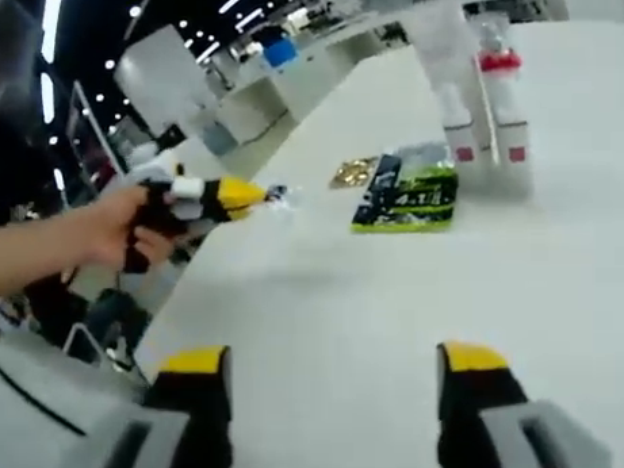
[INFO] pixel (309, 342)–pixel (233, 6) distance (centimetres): 583
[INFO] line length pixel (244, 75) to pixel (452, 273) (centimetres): 345
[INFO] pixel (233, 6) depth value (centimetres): 386
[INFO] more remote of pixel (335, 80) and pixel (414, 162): pixel (335, 80)
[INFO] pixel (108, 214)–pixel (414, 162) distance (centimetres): 37
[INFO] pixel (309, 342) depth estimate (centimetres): 24
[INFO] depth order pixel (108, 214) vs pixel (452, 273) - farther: pixel (108, 214)
